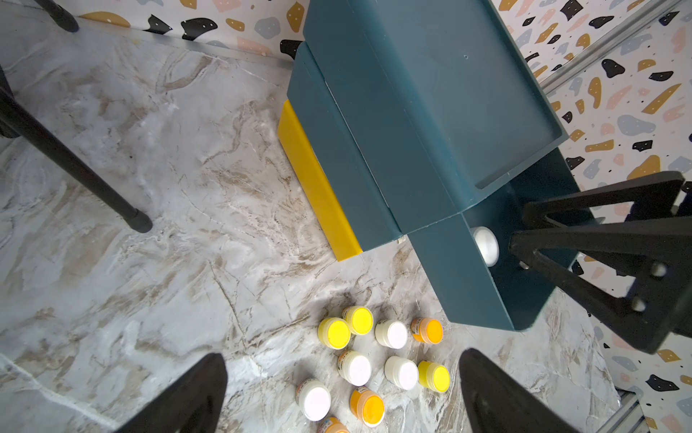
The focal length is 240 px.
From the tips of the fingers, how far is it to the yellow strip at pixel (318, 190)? 24.0 centimeters
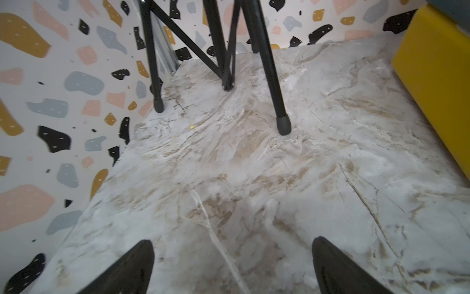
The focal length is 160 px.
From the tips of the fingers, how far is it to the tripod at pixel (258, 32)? 19.0 centimeters
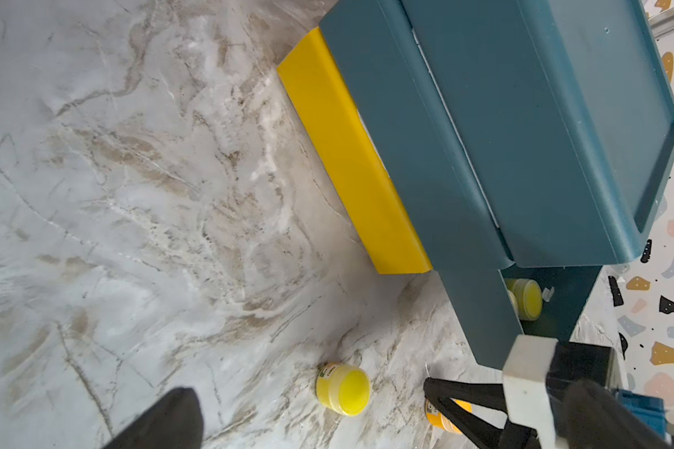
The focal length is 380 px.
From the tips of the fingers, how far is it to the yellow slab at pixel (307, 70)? 25.1 centimeters
